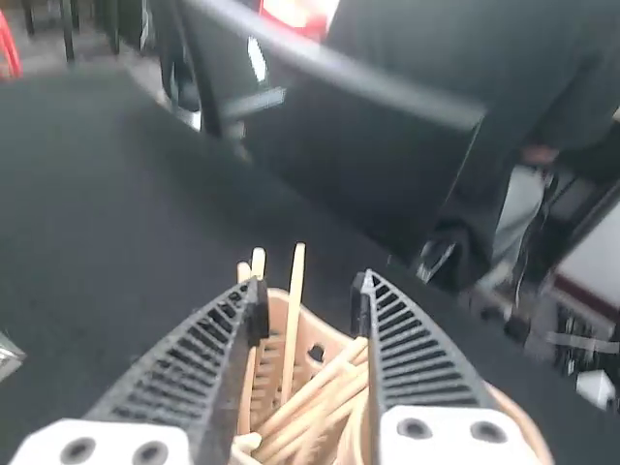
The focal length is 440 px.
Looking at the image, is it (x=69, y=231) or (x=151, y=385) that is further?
(x=69, y=231)

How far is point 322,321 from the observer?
0.404 meters

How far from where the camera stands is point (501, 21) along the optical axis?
1.471 ft

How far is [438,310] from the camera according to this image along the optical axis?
45.1 cm

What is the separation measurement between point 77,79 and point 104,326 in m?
0.401

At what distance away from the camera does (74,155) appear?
0.485m

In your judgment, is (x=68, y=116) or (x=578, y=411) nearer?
(x=578, y=411)

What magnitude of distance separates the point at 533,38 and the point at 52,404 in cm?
53.4

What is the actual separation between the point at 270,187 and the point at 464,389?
1.494ft

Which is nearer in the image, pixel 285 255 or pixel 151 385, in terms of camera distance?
pixel 151 385

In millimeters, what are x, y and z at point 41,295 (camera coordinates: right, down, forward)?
(-226, 51, 356)

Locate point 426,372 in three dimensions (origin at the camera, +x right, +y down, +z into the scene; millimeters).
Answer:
(23, 29, 91)

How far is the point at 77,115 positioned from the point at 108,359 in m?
0.343

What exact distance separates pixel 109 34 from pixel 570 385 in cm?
234.5

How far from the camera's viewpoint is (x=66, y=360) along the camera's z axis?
1.069ft

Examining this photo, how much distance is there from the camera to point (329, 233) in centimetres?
49.1

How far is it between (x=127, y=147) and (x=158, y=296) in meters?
0.223

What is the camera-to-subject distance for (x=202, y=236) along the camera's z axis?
1.453 feet

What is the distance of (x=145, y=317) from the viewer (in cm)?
36.5

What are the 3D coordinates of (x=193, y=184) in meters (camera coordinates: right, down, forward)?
(-0.142, -0.055, 0.497)

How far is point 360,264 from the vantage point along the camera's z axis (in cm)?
46.8

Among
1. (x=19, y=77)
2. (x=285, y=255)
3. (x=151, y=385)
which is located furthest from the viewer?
(x=19, y=77)

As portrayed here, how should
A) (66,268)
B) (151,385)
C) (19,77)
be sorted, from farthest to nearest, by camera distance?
(19,77)
(66,268)
(151,385)
